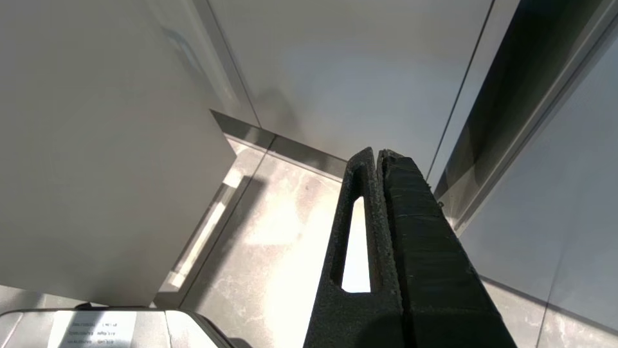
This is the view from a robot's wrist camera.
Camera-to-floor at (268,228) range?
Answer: That's 834 mm.
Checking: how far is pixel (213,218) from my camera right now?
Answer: 855 mm.
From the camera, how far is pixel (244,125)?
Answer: That's 931 mm.
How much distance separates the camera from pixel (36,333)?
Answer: Roughly 541 mm from the viewpoint.
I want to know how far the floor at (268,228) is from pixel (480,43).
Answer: 557 mm
